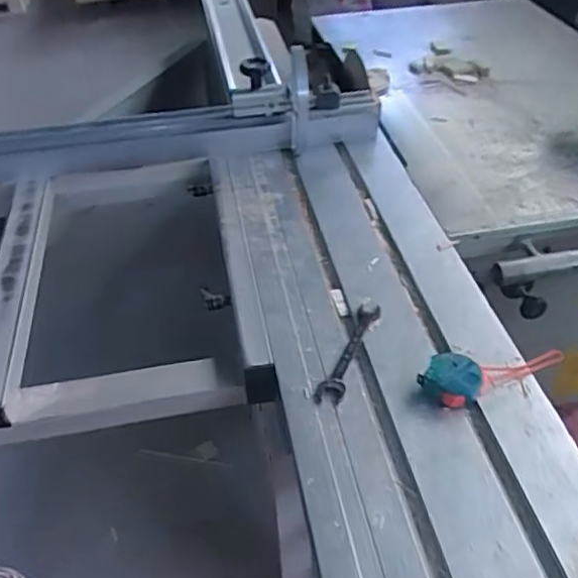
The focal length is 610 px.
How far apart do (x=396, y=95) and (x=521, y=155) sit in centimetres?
41.3

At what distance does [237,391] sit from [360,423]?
0.172 metres

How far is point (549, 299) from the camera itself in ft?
4.374

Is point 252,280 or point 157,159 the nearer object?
point 252,280

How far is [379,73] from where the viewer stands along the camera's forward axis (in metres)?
1.480

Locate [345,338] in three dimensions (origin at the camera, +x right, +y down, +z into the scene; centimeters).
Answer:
(7.6, 6.6, 81.1)

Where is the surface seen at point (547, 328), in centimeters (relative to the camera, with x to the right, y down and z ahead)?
(60.8, 9.3, 142.1)

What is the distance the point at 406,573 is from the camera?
595mm

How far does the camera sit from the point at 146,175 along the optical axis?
1175 millimetres

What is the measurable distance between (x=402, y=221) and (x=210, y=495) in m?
0.710

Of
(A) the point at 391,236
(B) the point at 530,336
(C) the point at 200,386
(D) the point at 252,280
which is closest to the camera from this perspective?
(C) the point at 200,386

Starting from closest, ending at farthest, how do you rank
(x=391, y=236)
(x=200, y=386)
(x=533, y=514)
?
(x=533, y=514) < (x=200, y=386) < (x=391, y=236)

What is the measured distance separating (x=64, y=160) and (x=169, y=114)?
0.737ft

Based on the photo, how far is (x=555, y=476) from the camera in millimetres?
661

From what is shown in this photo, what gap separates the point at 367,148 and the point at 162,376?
2.181ft

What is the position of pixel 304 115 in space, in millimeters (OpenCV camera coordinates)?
(30, -342, 1186)

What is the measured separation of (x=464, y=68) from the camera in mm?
1530

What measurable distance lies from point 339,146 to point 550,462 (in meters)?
0.730

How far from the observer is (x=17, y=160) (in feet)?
3.736

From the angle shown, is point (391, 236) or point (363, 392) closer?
point (363, 392)

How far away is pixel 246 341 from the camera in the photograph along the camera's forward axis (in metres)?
0.816

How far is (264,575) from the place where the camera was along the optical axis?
126.6 centimetres

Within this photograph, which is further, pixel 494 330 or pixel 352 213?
pixel 352 213
